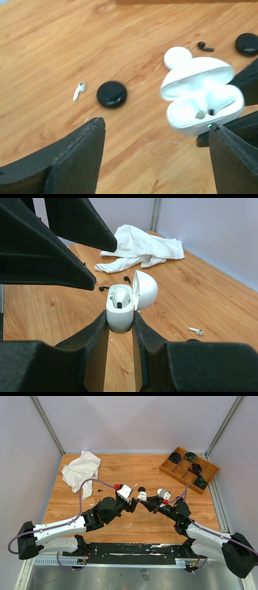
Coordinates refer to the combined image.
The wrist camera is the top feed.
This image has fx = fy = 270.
Q: Judging by the image, how wide do you think the black puck case at [112, 93] is?
A: I'd estimate 49 millimeters.
Q: Tell me the distance from the viewpoint to the black puck case at [112, 93].
A: Around 421 millimeters.
